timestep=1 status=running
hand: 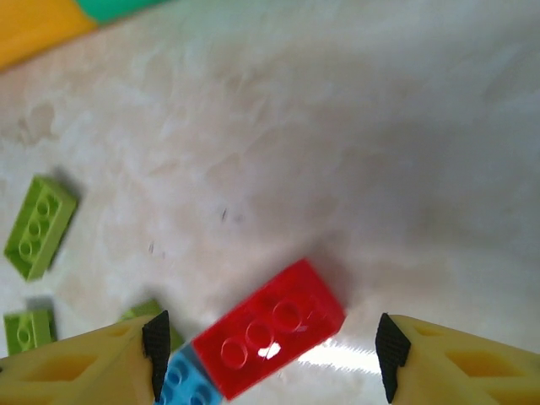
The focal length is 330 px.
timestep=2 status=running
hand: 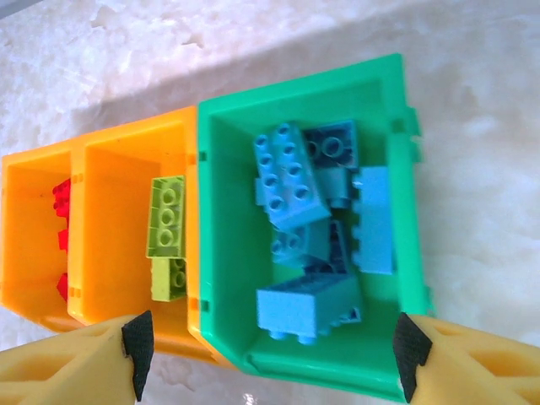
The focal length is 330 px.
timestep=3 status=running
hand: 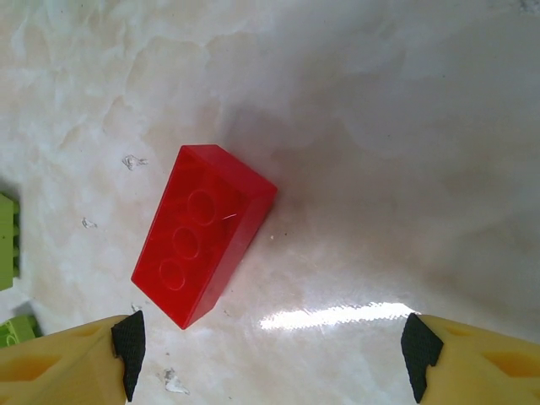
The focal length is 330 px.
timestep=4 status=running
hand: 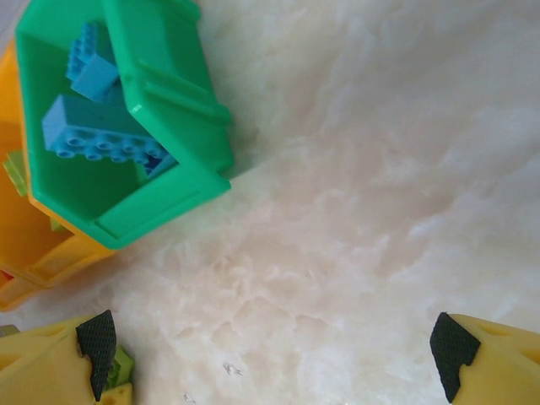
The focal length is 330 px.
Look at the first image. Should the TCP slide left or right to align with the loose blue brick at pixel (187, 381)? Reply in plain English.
To center on the loose blue brick at pixel (187, 381), the arm must translate left.
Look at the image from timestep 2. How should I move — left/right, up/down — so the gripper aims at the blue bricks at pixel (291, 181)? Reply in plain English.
In the plane perpendicular to the gripper's axis, the tool must move to align with the blue bricks at pixel (291, 181) by 1.2 centimeters to the right and 0.0 centimeters up.
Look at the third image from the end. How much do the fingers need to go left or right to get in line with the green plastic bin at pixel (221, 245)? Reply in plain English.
I need to move sideways to line up with the green plastic bin at pixel (221, 245), and the move is 3.0 centimeters to the left.
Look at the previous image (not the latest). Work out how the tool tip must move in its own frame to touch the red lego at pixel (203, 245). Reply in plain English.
To land the fingertips on the red lego at pixel (203, 245), translate the gripper 2.4 centimeters to the left, 0.8 centimeters up and 3.2 centimeters forward.
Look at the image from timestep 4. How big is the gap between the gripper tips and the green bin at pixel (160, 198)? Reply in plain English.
The gap from the gripper tips to the green bin at pixel (160, 198) is around 13.8 centimeters.
